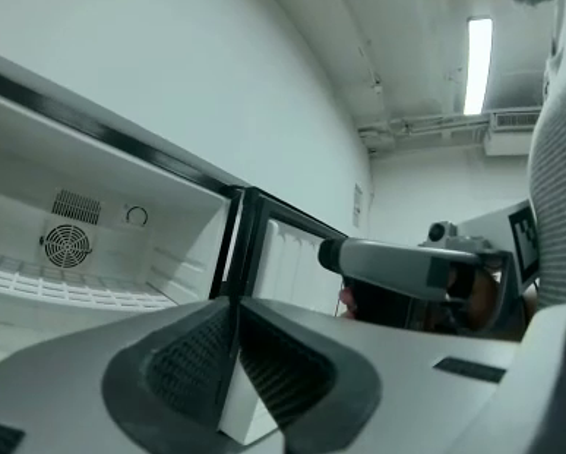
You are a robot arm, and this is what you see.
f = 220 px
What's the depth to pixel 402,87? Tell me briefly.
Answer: 230.6 centimeters or so.
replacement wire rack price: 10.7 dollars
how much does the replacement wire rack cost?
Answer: it costs 10.7 dollars.
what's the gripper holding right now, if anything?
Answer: nothing that i can see
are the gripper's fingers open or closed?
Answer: the fingers look closed, with their tips together.
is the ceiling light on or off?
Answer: the ceiling light is on.
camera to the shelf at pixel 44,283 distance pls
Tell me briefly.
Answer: It's roughly 19.8 centimeters from the lens.
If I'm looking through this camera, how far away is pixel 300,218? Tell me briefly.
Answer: Somewhere near 43.0 centimeters.
